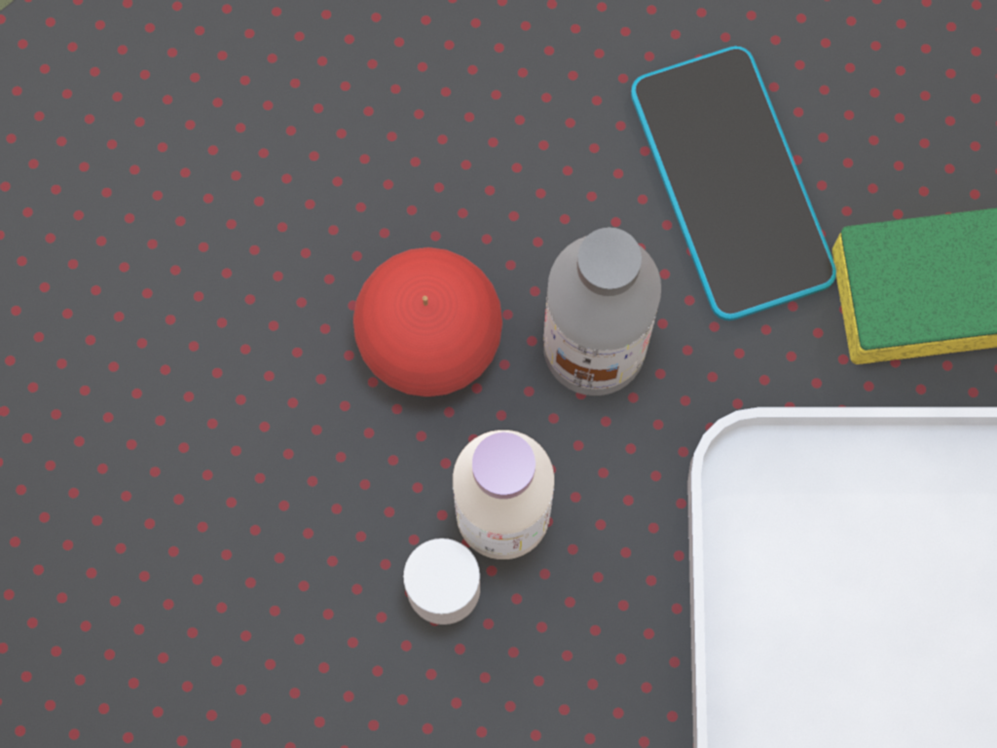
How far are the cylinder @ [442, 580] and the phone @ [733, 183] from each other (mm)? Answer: 277 mm
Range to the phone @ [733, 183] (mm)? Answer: 1183 mm
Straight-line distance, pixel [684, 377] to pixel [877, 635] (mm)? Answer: 171 mm
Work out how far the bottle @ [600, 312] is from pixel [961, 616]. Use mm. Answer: 268 mm
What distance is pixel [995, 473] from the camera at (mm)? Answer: 1150 mm
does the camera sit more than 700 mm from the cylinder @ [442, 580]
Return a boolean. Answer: true
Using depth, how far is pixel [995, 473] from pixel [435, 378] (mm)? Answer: 305 mm
